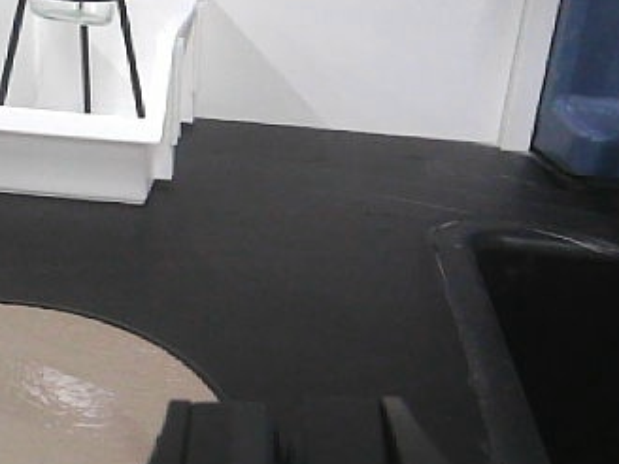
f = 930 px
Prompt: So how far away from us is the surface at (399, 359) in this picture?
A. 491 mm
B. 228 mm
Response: A. 491 mm

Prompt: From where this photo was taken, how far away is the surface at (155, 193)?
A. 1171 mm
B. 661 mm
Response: B. 661 mm

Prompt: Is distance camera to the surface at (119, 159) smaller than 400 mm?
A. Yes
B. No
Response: B. No

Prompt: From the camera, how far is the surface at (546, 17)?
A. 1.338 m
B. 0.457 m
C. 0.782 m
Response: C. 0.782 m

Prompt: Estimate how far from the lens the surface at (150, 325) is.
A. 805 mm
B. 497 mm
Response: B. 497 mm

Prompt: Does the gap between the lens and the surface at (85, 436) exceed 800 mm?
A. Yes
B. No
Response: B. No

